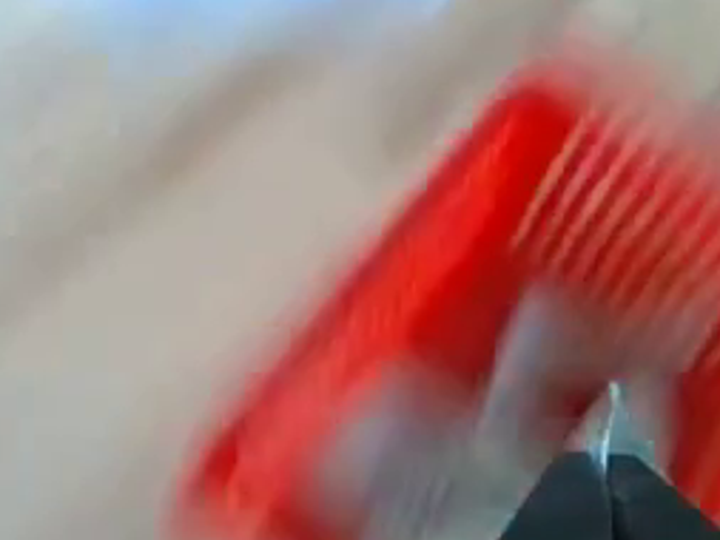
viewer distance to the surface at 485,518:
21.6 centimeters.
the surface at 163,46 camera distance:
28.7 centimeters.
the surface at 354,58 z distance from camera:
29.4 centimeters.
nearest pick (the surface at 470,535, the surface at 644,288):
The surface at 470,535.
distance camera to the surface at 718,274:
25.0 centimeters.
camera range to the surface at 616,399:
24.3 centimeters.
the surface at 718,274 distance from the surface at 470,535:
10.5 centimeters.
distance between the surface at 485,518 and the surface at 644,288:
8.8 centimeters.
